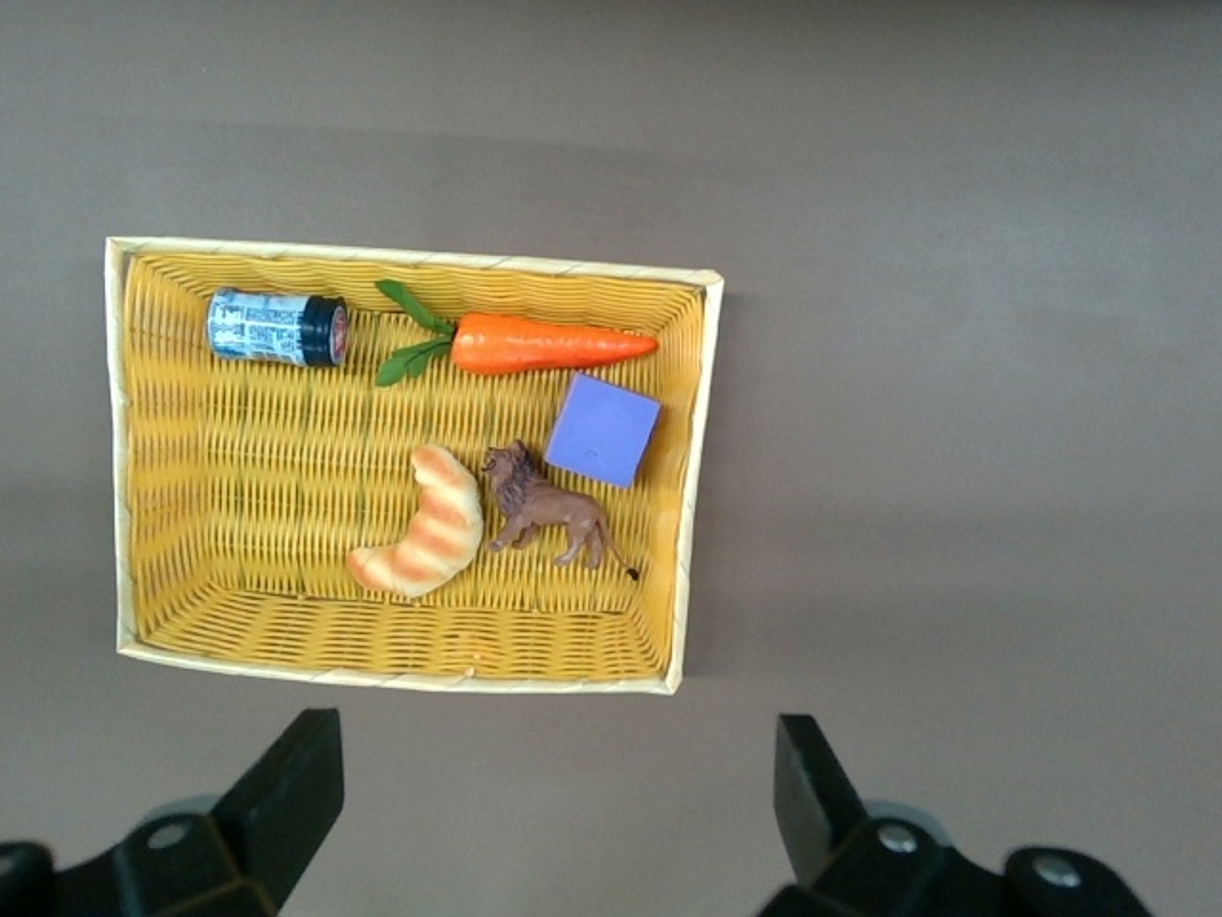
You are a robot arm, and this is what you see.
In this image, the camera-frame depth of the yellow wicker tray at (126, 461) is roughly 48.5 centimetres.
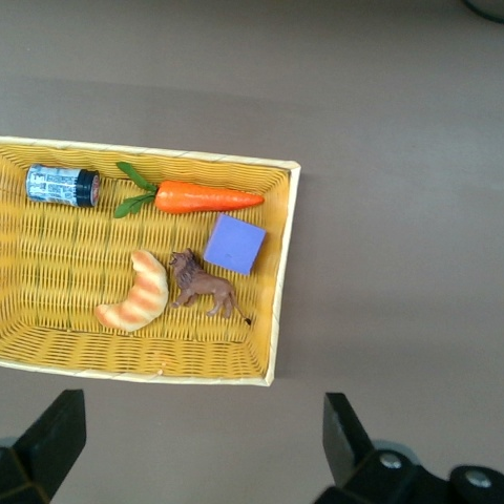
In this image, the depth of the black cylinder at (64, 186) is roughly 49.8 centimetres.
